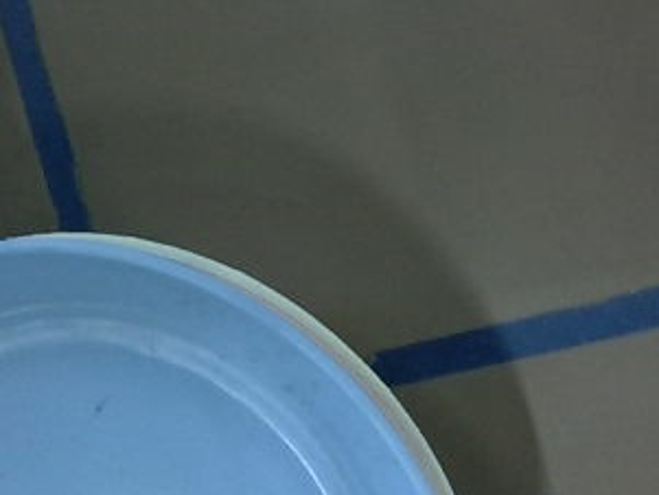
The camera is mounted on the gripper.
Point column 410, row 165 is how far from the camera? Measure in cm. 25.9 centimeters
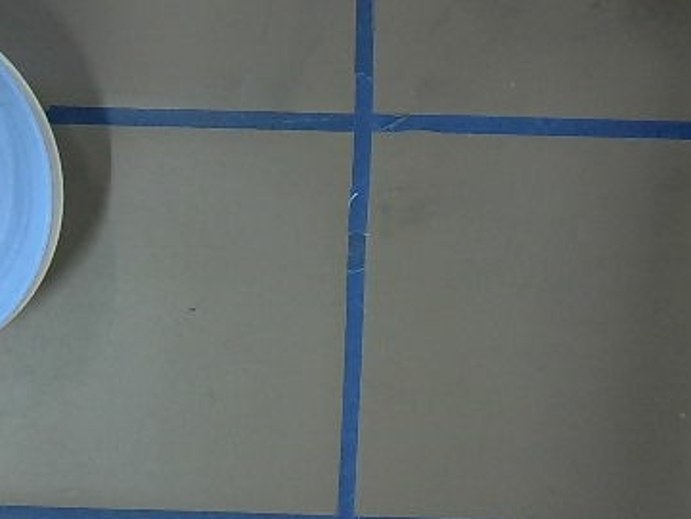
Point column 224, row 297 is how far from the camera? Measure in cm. 51.5 centimeters
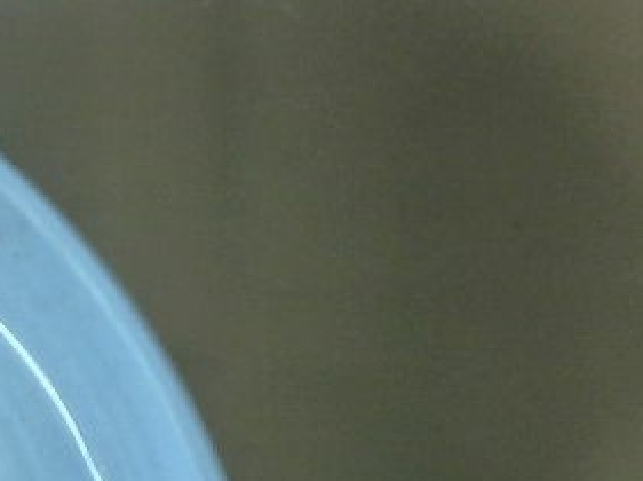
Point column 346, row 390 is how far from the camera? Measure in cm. 23.7 centimeters
